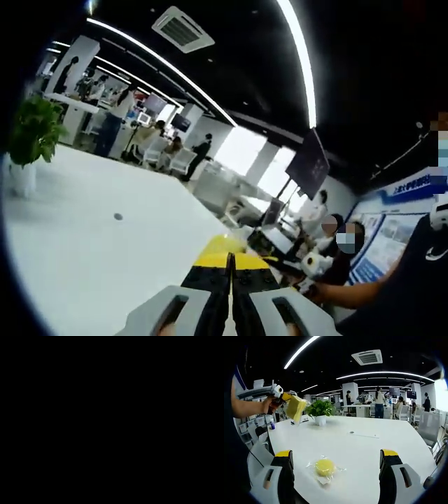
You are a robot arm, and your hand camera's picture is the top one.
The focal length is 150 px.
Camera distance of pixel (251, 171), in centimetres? about 483.9 cm
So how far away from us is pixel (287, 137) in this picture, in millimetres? about 3774 mm
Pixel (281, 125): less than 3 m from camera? no
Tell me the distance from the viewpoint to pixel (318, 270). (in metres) about 0.292 m
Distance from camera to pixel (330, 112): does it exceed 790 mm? yes
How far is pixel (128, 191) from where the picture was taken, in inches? about 24.4 in
